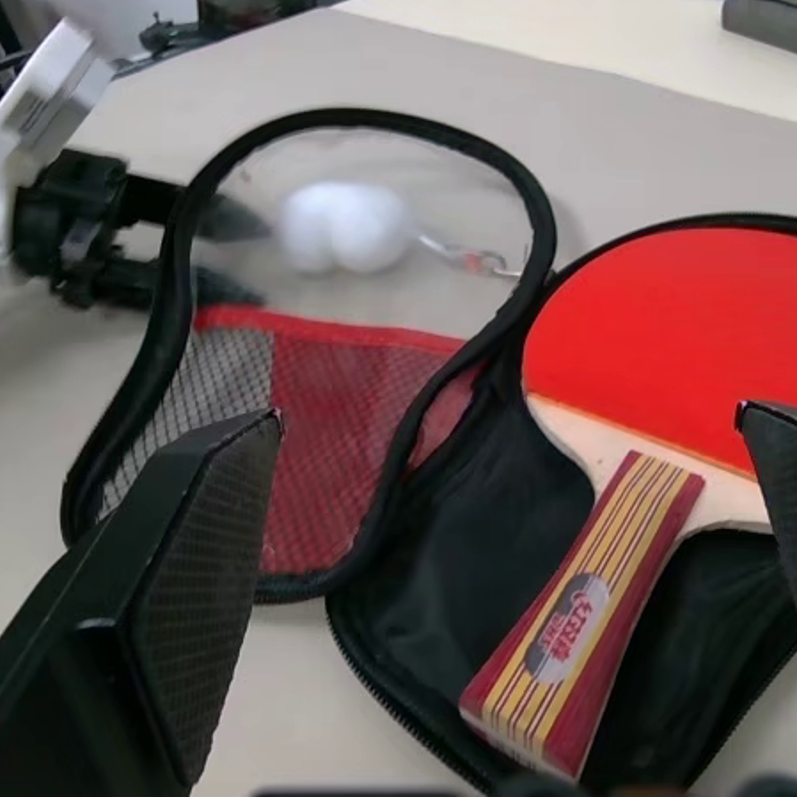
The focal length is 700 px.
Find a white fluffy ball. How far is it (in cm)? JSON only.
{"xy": [357, 228], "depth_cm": 32.7}
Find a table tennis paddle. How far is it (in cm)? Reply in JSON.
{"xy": [677, 325], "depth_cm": 27.2}
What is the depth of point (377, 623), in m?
0.203
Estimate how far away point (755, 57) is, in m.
0.540
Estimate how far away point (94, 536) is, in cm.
6.8
